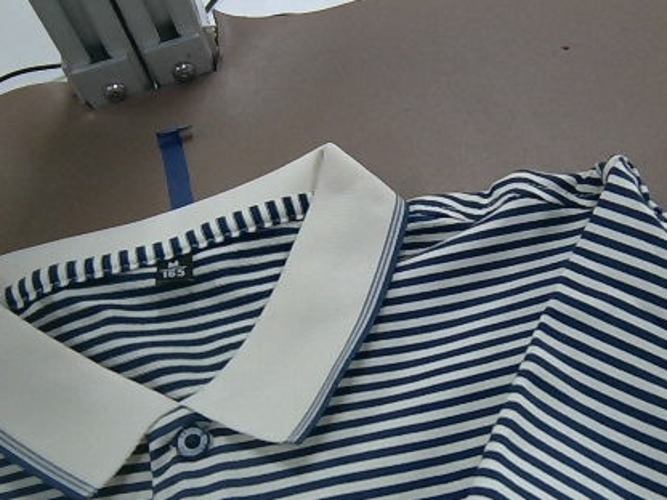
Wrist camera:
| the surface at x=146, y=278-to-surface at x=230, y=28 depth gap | 7.9 cm |
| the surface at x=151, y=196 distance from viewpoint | 33.4 cm |
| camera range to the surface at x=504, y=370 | 25.0 cm |
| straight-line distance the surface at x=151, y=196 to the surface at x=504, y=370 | 17.4 cm |
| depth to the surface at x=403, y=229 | 28.4 cm |
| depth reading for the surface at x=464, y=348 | 26.0 cm |
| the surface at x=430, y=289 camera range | 27.3 cm |
